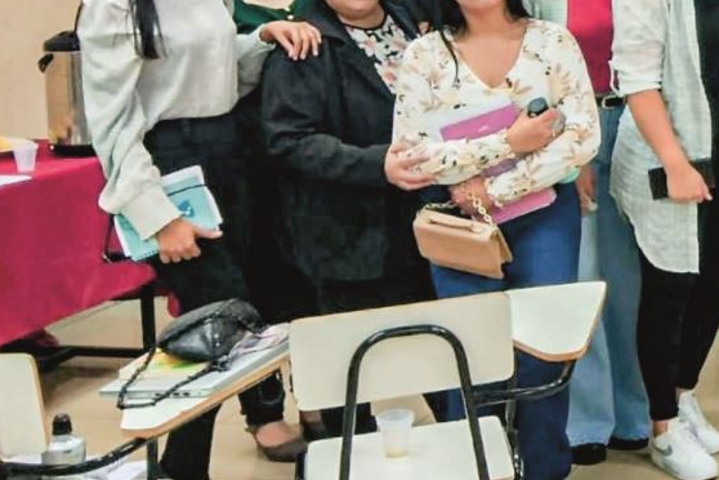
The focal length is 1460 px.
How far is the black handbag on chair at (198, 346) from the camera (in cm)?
261.9
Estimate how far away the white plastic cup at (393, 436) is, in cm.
257.6
